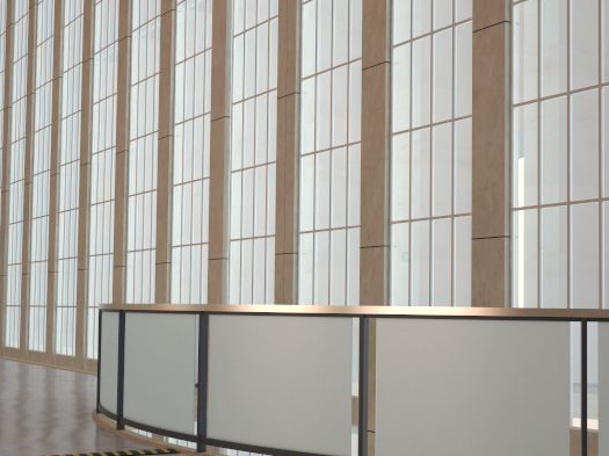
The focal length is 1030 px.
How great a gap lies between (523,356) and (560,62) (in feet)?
24.2

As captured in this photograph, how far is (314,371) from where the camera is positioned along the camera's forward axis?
35.7 feet

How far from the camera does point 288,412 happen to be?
36.2 feet

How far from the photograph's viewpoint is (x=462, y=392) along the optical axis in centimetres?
1005

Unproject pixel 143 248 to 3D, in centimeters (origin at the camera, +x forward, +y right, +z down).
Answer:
(2966, -469, 61)

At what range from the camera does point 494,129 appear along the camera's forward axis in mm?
16941

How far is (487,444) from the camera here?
9.93 meters

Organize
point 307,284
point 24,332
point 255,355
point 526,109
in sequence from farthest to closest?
point 24,332, point 307,284, point 526,109, point 255,355

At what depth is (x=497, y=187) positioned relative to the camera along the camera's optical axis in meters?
16.8

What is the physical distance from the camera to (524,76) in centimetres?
1662

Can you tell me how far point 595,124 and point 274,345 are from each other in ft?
22.2

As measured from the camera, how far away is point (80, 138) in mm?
34460

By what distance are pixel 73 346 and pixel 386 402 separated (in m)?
25.7

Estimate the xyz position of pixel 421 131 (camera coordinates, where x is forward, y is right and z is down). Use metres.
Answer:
(18.83, 2.13, -1.75)

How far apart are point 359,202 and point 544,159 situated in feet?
16.6

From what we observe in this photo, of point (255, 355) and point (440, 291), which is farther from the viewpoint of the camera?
point (440, 291)

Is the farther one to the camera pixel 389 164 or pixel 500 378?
pixel 389 164

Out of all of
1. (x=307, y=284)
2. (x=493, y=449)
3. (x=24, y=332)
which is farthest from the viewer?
(x=24, y=332)

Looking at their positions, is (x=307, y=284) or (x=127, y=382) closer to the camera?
(x=127, y=382)

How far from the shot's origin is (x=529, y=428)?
9.82 m

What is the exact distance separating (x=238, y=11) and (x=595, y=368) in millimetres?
13931

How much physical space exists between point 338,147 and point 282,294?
357cm

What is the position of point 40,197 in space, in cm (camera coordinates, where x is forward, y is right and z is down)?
(3855, -1001, -114)
